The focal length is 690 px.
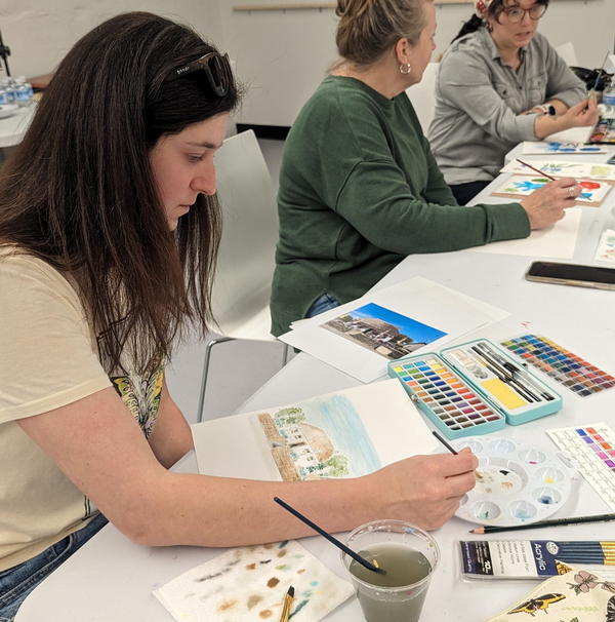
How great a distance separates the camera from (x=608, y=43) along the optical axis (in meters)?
4.11

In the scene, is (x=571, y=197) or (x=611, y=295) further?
(x=571, y=197)

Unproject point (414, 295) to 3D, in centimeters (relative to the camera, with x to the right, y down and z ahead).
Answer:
(22, -3, 138)

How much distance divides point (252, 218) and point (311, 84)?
3.44m

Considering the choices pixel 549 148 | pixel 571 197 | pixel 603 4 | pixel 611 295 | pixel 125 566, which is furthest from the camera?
pixel 603 4

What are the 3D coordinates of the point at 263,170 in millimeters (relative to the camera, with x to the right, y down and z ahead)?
(-135, -433, 2129)

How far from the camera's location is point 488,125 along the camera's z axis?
242 cm

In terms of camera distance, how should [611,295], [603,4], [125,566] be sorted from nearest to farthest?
[125,566], [611,295], [603,4]

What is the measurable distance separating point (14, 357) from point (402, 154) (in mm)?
1242

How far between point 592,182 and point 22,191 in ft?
5.26

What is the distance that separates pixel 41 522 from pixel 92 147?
502 mm

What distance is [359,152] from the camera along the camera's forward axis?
157 cm

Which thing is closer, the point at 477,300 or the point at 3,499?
the point at 3,499

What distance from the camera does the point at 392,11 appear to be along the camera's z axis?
1622mm

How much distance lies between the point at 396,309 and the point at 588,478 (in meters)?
0.55

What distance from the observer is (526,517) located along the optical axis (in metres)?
0.79

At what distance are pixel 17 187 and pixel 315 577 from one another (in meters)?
0.57

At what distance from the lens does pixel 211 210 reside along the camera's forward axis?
3.62 feet

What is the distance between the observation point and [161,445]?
1115 mm

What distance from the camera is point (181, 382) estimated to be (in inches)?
99.7

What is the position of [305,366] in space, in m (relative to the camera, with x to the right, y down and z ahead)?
(0.00, 0.09, 1.17)

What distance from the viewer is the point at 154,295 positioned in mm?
897

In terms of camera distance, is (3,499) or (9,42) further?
(9,42)
